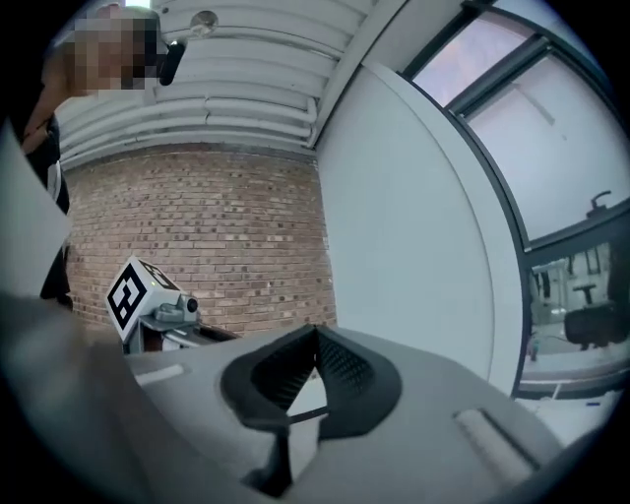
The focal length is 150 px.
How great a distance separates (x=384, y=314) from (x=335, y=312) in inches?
20.87

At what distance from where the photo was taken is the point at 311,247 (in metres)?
1.252

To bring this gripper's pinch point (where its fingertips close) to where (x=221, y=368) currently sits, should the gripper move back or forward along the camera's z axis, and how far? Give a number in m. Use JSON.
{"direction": "back", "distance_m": 0.060}

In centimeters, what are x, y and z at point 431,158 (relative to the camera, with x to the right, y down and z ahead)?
(48.1, -38.4, 47.2)

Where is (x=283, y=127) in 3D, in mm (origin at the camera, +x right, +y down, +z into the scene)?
(-310, -1164, 1152)

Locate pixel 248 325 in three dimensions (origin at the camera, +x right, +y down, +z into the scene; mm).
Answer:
(-475, 522, 917)

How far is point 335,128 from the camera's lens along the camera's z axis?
1.208 meters

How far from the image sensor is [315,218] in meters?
1.344

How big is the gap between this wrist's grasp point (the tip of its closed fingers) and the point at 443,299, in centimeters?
61.1

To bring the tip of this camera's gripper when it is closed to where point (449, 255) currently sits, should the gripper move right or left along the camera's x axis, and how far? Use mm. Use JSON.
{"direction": "right", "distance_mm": 495}

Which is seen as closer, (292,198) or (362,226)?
(362,226)

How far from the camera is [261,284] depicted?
3.360 ft

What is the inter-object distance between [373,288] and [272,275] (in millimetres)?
711

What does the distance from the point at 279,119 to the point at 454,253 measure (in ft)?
5.745

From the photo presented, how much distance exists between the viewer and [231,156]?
3.891 feet

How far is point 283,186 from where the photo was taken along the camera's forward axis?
1.306m

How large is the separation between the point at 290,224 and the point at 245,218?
0.374 meters

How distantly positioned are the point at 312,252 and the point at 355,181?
25.59 inches

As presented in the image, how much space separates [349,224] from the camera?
1.045m

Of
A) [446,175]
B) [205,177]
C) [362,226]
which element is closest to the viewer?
[446,175]

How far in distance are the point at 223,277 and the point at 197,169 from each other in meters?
1.006

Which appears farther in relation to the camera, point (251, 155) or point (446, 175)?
point (251, 155)

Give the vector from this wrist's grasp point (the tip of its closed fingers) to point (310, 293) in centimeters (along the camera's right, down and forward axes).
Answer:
(-4.2, 29.1, 104.0)

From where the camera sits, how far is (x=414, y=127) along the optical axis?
0.510 metres

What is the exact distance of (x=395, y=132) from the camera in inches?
24.48

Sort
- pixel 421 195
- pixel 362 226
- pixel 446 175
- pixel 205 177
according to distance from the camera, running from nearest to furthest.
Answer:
pixel 446 175 → pixel 421 195 → pixel 362 226 → pixel 205 177

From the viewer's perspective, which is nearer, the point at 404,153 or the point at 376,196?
the point at 404,153
